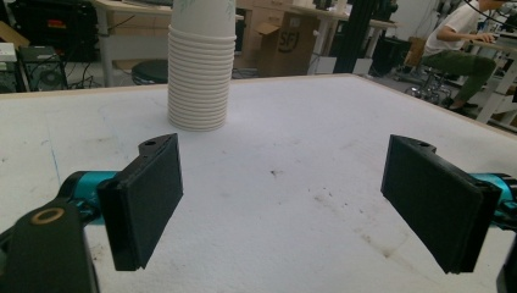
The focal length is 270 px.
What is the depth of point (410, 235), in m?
0.218
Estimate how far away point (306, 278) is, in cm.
16.7
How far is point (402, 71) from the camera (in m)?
3.952
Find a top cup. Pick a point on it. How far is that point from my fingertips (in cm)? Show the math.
Where the fingertips would meet: at (283, 160), depth ~ 11.2 cm
Top cup: at (204, 17), depth ~ 25.2 cm
Ahead = object depth - fingertip depth = 25.2 - 11.2 = 14.0 cm
Right of the fingertips ~ -6.2 cm
Down from the fingertips ~ -12.8 cm
Distance = sqrt(ahead**2 + right**2 + down**2) = sqrt(14.0**2 + (-6.2)**2 + (-12.8)**2) = 20.0 cm
